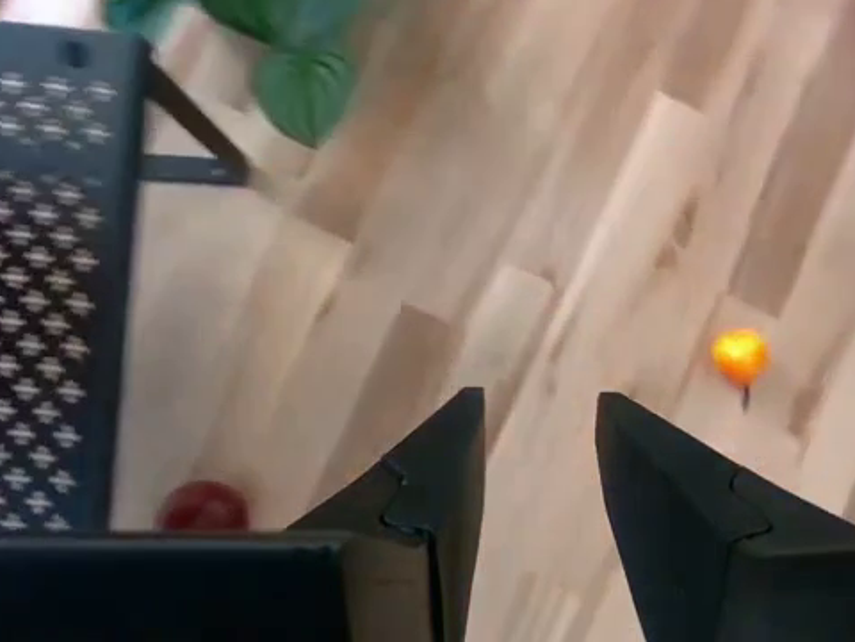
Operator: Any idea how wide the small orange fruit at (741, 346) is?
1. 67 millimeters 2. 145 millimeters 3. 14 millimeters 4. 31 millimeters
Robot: 4
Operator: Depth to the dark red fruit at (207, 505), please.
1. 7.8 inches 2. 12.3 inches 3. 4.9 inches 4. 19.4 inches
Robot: 2
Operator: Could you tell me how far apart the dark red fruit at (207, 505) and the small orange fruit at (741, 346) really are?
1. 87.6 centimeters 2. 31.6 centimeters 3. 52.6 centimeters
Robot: 2
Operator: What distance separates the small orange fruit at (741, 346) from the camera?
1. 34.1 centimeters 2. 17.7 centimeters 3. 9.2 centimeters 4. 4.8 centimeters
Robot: 1
